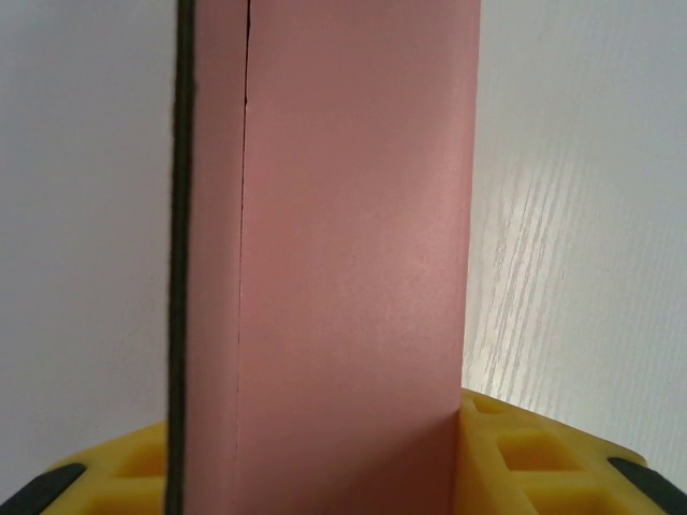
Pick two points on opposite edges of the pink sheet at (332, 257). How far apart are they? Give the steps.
Actual size: about 4.6 cm
Edges: (192, 253), (466, 261)
Size in the image = sqrt((466 - 192)^2 + (261 - 253)^2) = 274 px
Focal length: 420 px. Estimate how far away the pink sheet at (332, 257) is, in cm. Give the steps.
Distance = focal length * actual size / size in the image = 420 * 4.6 / 274 = 7.1 cm
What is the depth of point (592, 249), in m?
0.19
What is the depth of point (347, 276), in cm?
7.0
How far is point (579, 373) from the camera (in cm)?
18.3
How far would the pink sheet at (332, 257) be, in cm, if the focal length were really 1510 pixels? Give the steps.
Distance = focal length * actual size / size in the image = 1510 * 4.6 / 274 = 25.4 cm
